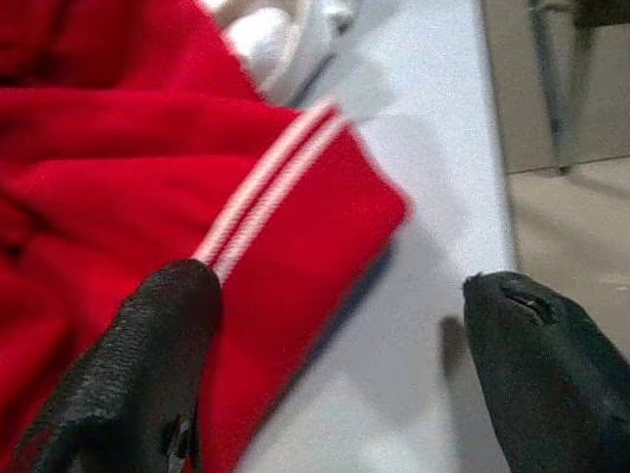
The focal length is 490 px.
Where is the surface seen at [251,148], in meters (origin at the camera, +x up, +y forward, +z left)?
(0.022, 0.124, 0.016)

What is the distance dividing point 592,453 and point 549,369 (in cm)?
1.2

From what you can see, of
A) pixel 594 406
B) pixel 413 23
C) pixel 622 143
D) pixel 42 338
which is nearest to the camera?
pixel 594 406

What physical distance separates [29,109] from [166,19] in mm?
53

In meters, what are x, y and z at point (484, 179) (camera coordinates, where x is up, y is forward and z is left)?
(0.018, 0.154, -0.053)

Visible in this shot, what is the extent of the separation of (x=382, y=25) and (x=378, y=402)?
0.159 m

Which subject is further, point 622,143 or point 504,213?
point 622,143

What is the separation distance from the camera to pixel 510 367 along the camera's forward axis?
8.3cm

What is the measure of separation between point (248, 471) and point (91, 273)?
6.6 cm

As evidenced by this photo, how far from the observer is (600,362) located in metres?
0.067

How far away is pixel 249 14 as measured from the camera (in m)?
0.184

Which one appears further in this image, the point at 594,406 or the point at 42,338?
the point at 42,338

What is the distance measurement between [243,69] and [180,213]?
0.204 feet

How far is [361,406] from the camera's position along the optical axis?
123 millimetres

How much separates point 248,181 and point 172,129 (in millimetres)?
28

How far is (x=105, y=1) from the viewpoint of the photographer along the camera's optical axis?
0.147 meters

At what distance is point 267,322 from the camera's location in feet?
0.368

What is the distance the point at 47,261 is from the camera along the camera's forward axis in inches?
5.06

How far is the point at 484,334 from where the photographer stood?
0.094 meters

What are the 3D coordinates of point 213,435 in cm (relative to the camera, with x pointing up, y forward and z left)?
(-4.4, 10.5, 2.3)

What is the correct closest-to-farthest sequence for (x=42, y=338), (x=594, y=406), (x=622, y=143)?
(x=594, y=406), (x=42, y=338), (x=622, y=143)

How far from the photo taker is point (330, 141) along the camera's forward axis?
11.5cm

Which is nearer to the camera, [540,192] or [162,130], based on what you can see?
[162,130]
